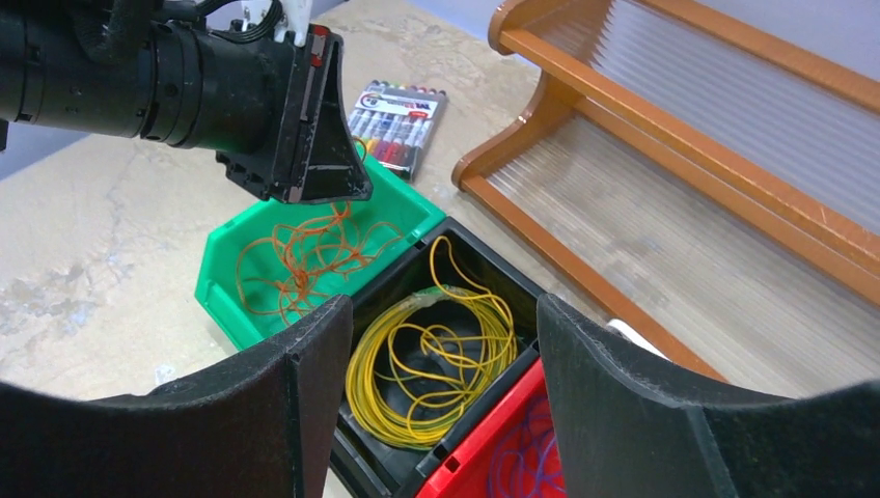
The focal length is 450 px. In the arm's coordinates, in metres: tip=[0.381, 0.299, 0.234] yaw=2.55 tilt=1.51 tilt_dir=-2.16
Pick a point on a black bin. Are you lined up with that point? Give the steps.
Black bin: at (380, 471)
Spot straight below the gripper: (455, 420)
Gap right in the picture ≈ -0.054 m
Gap up in the picture ≈ -0.017 m
Picture right, in the arm's axes = (cos(yaw), sin(yaw)) = (cos(2.55), sin(2.55)) = (-0.830, 0.558)
Picture up, in the arm's axes = (-sin(yaw), cos(yaw)) = (-0.558, -0.830)
Move = gap right × picture right + gap up × picture up = -0.054 × (-0.830, 0.558) + (-0.017) × (-0.558, -0.830) = (0.054, -0.016) m
Target = tip + move = (0.381, 0.299) + (0.054, -0.016) = (0.435, 0.283) m
Length of the move = √(0.054² + (-0.016)²) = 0.056 m
Lined up (within 0.02 m)? 0.056 ≥ 0.02, so no
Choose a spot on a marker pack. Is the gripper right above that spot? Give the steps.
Marker pack: at (399, 109)
Spot straight below the gripper: (455, 420)
Gap right in the picture ≈ -0.064 m
Gap up in the picture ≈ 0.359 m
Picture right, in the arm's axes = (cos(yaw), sin(yaw)) = (cos(2.55), sin(2.55)) = (-0.830, 0.558)
Picture up, in the arm's axes = (-sin(yaw), cos(yaw)) = (-0.558, -0.830)
Move = gap right × picture right + gap up × picture up = -0.064 × (-0.830, 0.558) + 0.359 × (-0.558, -0.830) = (-0.147, -0.334) m
Target = tip + move = (0.381, 0.299) + (-0.147, -0.334) = (0.234, -0.035) m
Length of the move = √((-0.147)² + (-0.334)²) = 0.365 m
Lined up (within 0.02 m)? 0.365 ≥ 0.02, so no
